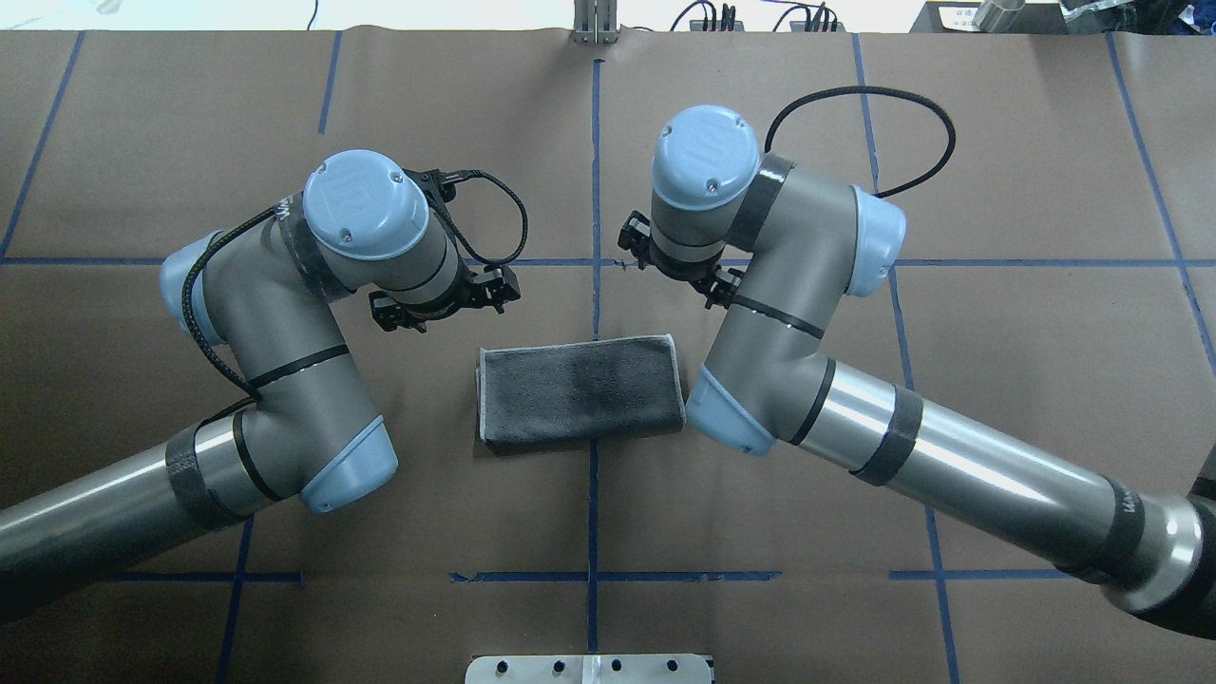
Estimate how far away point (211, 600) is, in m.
0.74
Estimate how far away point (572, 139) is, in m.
0.97
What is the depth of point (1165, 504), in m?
0.48
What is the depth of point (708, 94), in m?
1.00
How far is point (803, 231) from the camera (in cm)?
48.8
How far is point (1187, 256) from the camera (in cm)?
90.6
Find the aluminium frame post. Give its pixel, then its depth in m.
(595, 21), 0.990 m
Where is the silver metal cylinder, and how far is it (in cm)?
(993, 16), 107.9 cm
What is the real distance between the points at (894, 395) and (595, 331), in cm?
43.7
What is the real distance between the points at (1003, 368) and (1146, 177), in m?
0.39
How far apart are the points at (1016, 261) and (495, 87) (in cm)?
77.8
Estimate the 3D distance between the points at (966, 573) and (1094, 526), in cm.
33.8
